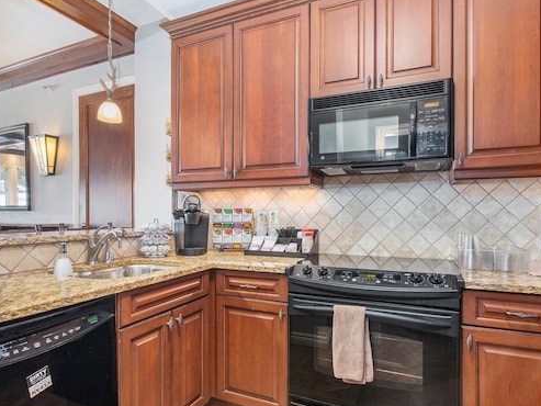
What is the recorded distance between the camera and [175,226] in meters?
2.25

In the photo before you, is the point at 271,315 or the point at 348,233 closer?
the point at 271,315

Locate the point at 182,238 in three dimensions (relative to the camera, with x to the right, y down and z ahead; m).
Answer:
(-0.62, 0.25, 2.25)

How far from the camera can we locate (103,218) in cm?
342

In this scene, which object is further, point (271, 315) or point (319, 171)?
point (319, 171)

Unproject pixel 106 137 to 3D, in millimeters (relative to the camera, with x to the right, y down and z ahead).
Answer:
(-1736, -689, 3440)

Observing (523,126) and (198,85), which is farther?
(198,85)

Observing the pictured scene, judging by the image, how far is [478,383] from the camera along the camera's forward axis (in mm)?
1364

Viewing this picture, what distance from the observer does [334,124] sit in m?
1.88

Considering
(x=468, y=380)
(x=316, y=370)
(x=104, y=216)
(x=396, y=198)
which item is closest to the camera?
(x=468, y=380)

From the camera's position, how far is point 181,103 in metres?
2.41

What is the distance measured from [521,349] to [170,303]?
5.20 feet

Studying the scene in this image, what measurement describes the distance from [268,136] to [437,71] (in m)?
1.03

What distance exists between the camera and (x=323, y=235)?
228cm

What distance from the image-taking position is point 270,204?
8.02 ft

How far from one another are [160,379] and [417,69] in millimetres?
2080

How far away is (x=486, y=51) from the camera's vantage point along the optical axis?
65.2 inches

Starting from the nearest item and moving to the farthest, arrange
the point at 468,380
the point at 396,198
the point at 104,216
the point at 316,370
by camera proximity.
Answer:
the point at 468,380 < the point at 316,370 < the point at 396,198 < the point at 104,216

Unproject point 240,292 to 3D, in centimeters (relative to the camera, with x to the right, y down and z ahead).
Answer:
(-17, 52, 184)

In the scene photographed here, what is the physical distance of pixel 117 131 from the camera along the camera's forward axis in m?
3.36

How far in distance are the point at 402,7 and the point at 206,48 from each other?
1.30m

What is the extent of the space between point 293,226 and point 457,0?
63.5 inches

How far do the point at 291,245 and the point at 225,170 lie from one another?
27.1 inches
